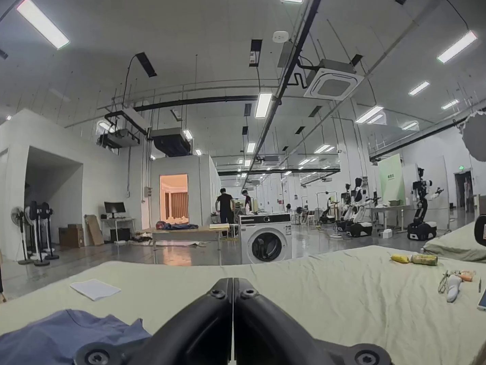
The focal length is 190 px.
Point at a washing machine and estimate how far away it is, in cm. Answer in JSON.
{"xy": [266, 234], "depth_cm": 216.9}
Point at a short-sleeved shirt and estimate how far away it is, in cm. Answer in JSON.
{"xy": [225, 198], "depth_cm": 629.5}
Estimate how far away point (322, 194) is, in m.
8.166
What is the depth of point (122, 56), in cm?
398.3
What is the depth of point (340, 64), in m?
2.842
